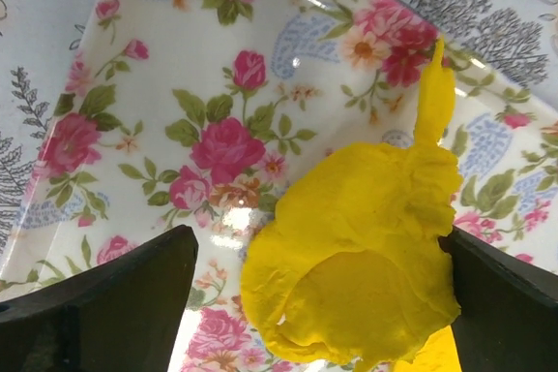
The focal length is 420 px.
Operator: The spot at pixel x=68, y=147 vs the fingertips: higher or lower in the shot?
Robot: Higher.
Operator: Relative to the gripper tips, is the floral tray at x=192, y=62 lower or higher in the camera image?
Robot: Higher.
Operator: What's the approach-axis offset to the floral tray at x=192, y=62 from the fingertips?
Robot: 42 mm.
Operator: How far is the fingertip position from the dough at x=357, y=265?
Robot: 24 mm.
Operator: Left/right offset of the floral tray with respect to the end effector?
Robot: 42 mm left.
